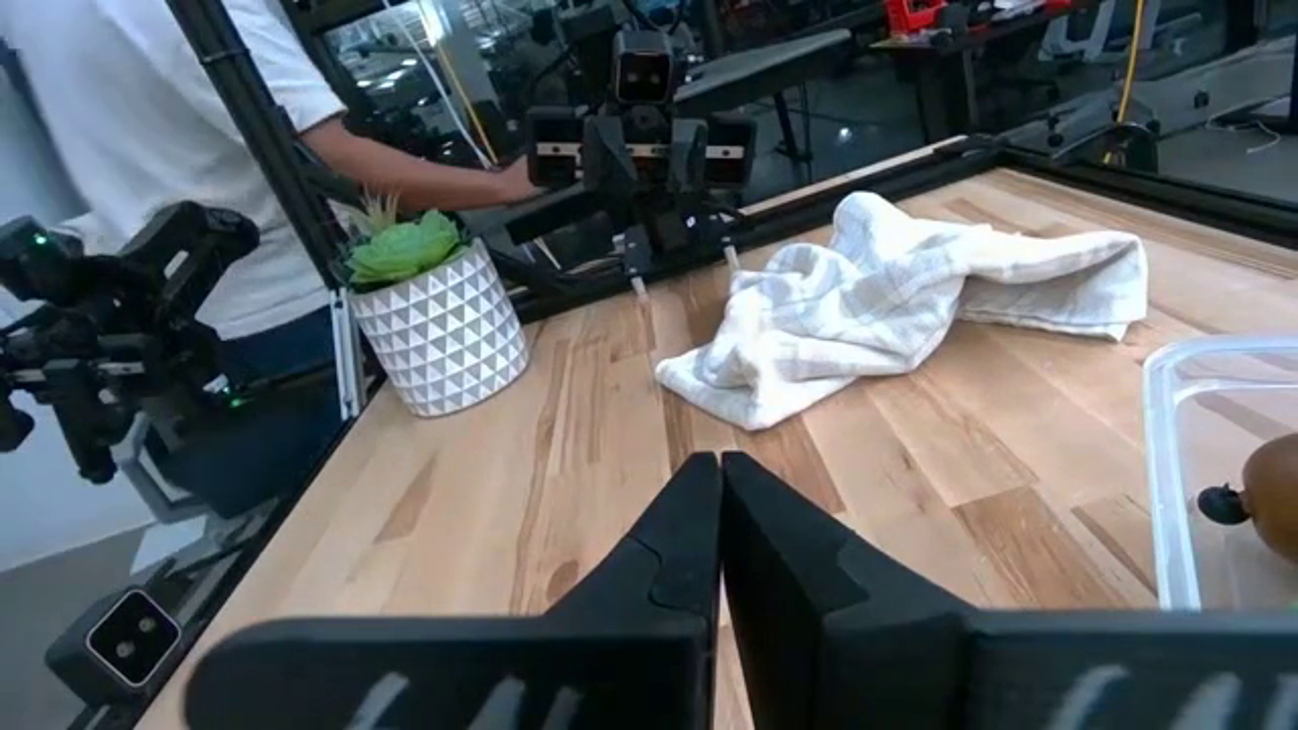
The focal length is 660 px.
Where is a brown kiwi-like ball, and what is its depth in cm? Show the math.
Position in the image: (1268, 495)
Endpoints: (1269, 441), (1269, 548)
Apparent size = 548 − 441 = 107 px
Physical size ≈ 3.7 cm
Distance = focal length × physical size ÷ apparent size = 660 × 3.7 ÷ 107 = 22.8 cm
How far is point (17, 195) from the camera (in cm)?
248.0
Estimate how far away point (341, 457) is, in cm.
59.4
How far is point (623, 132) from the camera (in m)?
0.53
